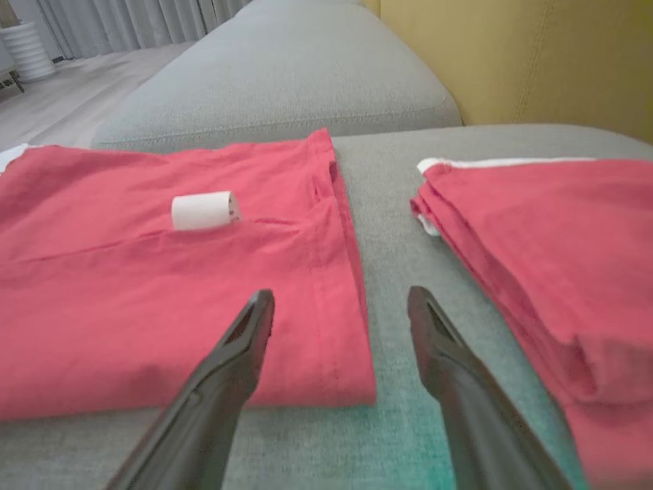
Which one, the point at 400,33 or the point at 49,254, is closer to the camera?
the point at 49,254

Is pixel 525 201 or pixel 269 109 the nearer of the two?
pixel 525 201

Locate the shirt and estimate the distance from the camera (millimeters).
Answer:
(70, 285), 144 millimeters

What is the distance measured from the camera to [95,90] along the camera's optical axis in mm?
2111

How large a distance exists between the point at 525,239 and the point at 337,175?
12.0cm

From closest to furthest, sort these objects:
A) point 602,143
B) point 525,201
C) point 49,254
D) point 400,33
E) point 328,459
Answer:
point 328,459
point 525,201
point 49,254
point 602,143
point 400,33

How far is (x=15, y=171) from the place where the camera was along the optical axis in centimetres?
22.4

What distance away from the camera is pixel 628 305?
84 millimetres

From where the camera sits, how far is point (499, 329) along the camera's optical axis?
12.7 cm

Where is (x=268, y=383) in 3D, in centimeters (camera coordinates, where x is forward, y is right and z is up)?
(10.5, -1.9, -4.4)

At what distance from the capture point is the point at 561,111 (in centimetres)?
39.4

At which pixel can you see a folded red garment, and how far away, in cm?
(615,258), 9.4 cm

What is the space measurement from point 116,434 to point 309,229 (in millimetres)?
103

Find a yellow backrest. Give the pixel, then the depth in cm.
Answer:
(579, 60), 36.1 cm

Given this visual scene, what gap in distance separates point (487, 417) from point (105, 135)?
0.565m

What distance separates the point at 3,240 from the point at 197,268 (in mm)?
128

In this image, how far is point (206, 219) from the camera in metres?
0.154

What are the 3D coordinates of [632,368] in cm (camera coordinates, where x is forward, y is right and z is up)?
(7.8, 7.8, -3.1)

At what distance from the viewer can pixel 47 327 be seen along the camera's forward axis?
0.413ft

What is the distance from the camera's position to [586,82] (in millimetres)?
372
